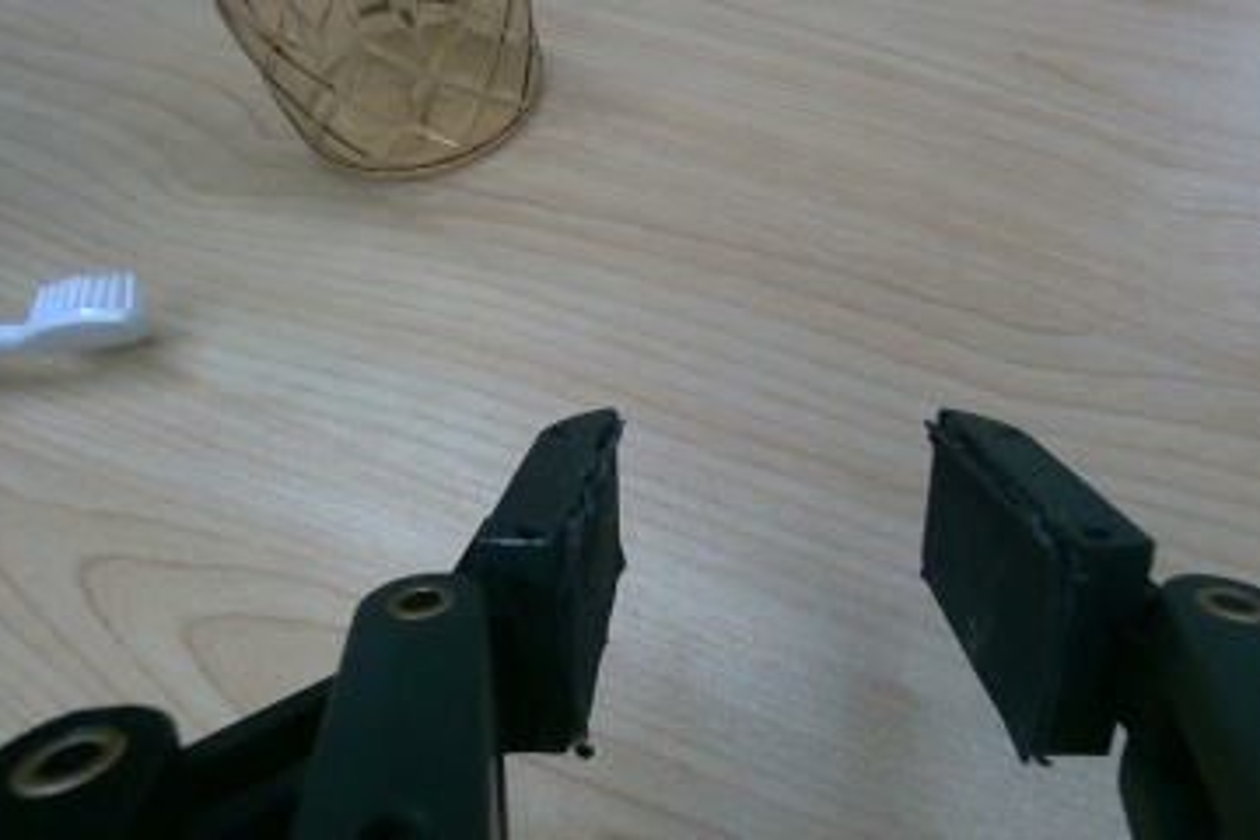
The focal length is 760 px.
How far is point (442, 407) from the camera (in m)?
0.16
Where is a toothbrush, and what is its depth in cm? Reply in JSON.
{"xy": [89, 306], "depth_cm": 16.4}
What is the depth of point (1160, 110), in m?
0.20
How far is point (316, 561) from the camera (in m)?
0.15
